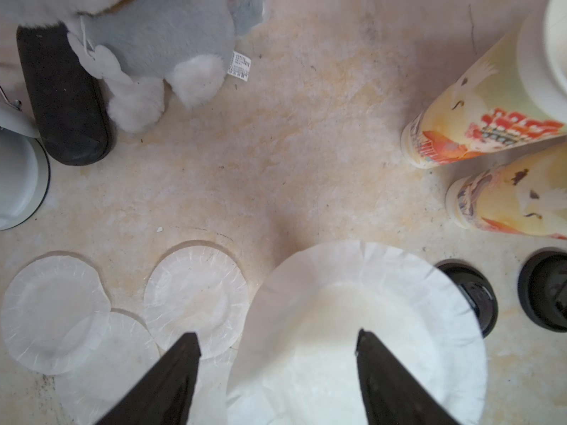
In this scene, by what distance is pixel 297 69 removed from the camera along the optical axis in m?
0.30

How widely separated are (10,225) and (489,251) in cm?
56.4

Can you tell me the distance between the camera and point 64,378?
0.26m

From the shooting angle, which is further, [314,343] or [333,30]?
[333,30]

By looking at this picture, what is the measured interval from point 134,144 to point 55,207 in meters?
0.11

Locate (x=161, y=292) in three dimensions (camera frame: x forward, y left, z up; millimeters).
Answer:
(271, 141, -86)

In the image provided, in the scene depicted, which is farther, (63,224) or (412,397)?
(63,224)

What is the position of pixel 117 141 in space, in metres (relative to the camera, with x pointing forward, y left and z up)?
(0.279, 0.199, 0.079)

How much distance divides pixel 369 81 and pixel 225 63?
0.18m

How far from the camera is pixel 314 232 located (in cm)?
29.0

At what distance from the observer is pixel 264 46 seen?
298 millimetres

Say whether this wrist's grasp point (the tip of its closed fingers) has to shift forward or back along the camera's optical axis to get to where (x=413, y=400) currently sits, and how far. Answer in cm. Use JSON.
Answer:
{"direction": "back", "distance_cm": 3.4}

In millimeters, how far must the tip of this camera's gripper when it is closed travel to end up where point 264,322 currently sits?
16

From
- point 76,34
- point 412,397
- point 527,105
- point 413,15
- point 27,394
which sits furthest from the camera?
point 413,15

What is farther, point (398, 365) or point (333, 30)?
point (333, 30)

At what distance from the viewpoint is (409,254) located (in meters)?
0.11

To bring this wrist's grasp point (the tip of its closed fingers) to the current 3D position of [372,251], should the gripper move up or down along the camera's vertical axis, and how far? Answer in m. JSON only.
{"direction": "up", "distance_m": 0.033}

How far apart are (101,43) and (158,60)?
0.137ft

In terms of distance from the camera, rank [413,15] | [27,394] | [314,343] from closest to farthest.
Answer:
[314,343] → [27,394] → [413,15]

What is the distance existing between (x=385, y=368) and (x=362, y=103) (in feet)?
0.97

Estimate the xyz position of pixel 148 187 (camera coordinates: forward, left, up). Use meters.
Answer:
(0.279, 0.160, 0.027)

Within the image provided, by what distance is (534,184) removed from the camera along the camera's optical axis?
0.20 m

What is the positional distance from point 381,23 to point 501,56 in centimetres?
19.8

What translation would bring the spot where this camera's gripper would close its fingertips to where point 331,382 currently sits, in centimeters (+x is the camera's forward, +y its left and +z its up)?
(1.9, -2.5, -2.6)

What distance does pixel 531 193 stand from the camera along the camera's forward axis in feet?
0.66

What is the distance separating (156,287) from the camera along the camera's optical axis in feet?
0.89

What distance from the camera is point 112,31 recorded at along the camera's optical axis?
0.581ft
